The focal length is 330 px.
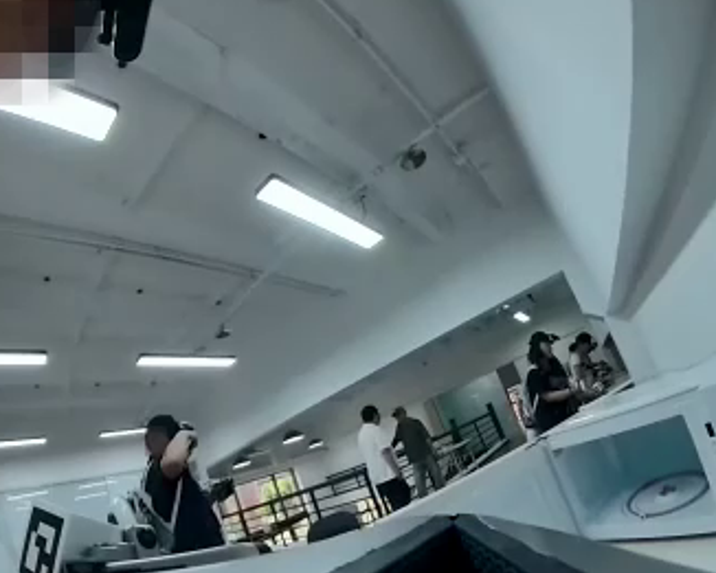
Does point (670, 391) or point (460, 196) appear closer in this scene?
point (670, 391)

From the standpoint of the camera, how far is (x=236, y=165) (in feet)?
8.93

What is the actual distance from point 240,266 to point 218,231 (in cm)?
62.5

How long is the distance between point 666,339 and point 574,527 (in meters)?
1.69

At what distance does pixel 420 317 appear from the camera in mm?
3943

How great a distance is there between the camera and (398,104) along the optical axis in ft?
7.95

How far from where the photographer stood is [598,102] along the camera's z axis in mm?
570

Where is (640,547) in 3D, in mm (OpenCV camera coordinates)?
(463, 444, 317)

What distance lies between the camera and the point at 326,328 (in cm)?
473.5

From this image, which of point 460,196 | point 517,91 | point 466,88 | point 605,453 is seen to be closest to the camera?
point 605,453

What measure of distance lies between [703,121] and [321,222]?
2513mm

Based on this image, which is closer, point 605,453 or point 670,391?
point 670,391

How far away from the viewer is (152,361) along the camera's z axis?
3.61 m

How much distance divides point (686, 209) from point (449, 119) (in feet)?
6.47

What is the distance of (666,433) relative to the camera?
46.1 centimetres

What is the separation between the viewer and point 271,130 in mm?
2388

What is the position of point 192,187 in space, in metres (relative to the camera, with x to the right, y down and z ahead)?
(-1.357, -0.817, 2.767)

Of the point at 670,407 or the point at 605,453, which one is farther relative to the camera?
the point at 605,453

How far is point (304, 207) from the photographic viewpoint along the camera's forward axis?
8.303ft

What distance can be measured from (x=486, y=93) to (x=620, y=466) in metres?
2.46

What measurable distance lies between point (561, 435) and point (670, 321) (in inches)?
53.46

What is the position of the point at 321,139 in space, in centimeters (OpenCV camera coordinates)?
(-30.0, -110.0, 255.8)

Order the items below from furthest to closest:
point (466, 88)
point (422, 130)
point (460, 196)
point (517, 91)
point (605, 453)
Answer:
point (460, 196) → point (422, 130) → point (466, 88) → point (517, 91) → point (605, 453)
